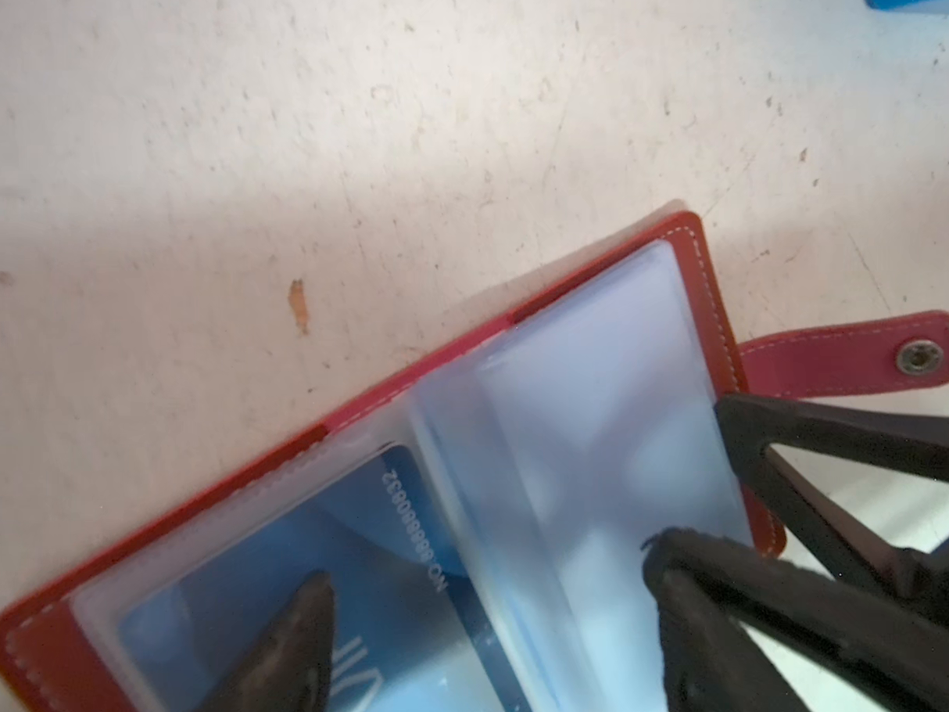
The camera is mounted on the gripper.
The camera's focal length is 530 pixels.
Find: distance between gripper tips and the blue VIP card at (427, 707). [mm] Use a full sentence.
The straight-line distance between the gripper tips and the blue VIP card at (427, 707) is 33 millimeters.
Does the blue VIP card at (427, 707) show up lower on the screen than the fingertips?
Yes.
